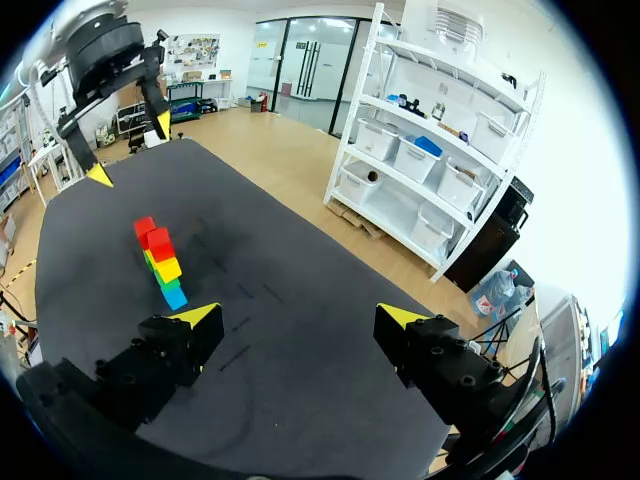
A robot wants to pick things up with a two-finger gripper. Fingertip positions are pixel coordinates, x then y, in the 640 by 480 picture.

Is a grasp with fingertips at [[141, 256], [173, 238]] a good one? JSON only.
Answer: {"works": true}

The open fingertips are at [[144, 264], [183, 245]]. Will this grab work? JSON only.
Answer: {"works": true}

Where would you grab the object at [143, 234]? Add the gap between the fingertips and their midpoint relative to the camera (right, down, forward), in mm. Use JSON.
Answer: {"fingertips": [[143, 259], [177, 240]], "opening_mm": 59, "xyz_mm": [-200, 23, 240]}

